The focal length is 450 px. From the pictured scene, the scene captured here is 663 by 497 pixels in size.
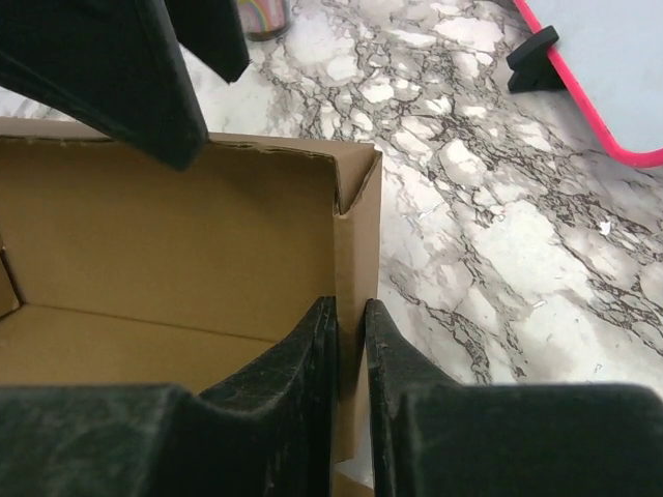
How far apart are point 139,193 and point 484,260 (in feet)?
0.507

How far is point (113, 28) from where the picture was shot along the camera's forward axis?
0.310 ft

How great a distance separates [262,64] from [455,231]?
0.221 metres

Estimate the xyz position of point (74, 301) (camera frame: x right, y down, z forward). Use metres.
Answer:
(-0.117, 0.025, 0.215)

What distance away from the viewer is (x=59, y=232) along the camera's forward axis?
0.201 metres

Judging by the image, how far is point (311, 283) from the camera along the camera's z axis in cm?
17.7

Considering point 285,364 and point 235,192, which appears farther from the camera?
point 235,192

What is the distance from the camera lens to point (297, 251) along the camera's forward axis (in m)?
0.174

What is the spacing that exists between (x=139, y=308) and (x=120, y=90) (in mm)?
126

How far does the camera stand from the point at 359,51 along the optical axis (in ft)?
1.131

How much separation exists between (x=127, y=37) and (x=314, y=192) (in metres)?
0.081

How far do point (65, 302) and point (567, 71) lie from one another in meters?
0.284

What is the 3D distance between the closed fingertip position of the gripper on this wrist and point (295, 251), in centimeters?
3.7

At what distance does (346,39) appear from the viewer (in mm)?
358

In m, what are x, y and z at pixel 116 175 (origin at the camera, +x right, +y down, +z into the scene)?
(-0.083, -0.028, 0.182)

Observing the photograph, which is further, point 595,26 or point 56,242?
point 595,26

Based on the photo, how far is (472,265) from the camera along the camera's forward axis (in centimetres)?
21.2

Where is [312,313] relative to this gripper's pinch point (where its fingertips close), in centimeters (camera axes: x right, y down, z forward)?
(-1.2, -0.2, -2.2)

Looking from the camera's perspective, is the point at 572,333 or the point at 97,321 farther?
the point at 97,321

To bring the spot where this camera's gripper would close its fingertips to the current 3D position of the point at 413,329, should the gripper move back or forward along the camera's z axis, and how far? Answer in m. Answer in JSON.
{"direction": "forward", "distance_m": 0.049}

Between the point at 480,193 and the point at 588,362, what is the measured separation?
103 mm

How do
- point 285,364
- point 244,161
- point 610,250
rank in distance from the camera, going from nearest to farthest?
point 285,364
point 244,161
point 610,250

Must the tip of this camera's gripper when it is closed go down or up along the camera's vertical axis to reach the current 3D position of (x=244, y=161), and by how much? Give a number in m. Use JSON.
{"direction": "up", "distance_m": 0.052}

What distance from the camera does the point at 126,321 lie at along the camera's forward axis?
20.9 centimetres

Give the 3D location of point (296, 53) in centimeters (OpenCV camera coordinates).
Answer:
(-2.7, -15.4, 35.8)

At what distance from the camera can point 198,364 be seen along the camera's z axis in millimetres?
188

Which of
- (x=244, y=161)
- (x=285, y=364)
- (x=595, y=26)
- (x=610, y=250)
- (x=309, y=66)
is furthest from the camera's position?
(x=309, y=66)
